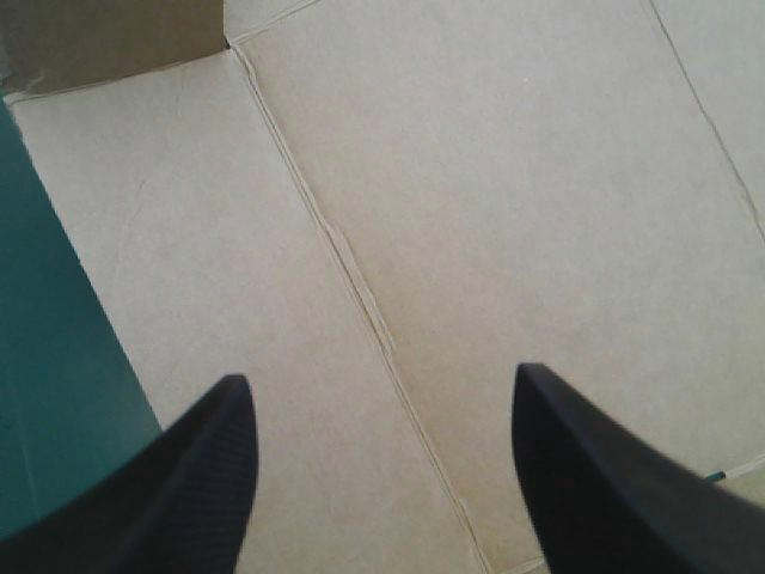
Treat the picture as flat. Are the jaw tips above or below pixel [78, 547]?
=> Above.
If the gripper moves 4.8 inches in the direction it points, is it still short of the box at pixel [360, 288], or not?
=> Yes.
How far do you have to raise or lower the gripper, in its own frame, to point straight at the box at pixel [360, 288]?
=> Down: 1.6 inches.
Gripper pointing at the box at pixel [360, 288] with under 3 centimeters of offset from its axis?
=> No.
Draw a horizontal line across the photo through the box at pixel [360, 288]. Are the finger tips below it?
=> Yes.
